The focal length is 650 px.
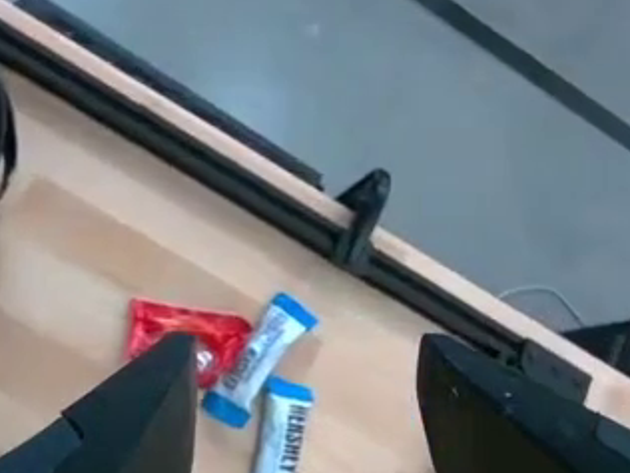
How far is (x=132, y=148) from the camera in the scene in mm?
444

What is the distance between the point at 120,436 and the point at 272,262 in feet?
1.277

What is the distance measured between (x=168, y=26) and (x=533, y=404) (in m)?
1.463

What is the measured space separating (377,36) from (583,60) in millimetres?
620

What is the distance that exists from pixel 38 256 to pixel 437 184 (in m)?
1.248

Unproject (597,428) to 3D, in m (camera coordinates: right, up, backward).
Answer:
(0.032, -0.022, -0.075)

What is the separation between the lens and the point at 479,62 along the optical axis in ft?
5.596

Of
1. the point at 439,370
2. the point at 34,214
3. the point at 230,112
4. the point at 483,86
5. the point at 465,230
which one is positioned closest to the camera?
the point at 439,370

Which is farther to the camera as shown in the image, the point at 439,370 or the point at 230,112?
the point at 230,112

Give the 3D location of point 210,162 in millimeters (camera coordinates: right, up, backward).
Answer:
(-73, 51, -447)

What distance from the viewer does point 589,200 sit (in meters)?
1.713

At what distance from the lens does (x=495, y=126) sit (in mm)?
1669

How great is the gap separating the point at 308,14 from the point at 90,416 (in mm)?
1585

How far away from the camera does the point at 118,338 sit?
1.336 feet

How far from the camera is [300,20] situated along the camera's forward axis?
5.070 feet

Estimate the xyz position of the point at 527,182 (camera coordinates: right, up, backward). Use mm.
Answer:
(521, 132, -1655)

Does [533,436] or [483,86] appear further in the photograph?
[483,86]

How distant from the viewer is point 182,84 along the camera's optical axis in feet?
4.245

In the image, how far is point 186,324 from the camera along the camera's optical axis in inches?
16.26

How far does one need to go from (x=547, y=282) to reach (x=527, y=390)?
160.1 cm

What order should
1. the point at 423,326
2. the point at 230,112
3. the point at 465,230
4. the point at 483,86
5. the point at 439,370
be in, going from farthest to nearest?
the point at 483,86 > the point at 465,230 > the point at 230,112 > the point at 423,326 > the point at 439,370

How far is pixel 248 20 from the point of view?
1495mm

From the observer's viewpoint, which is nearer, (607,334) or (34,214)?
(34,214)
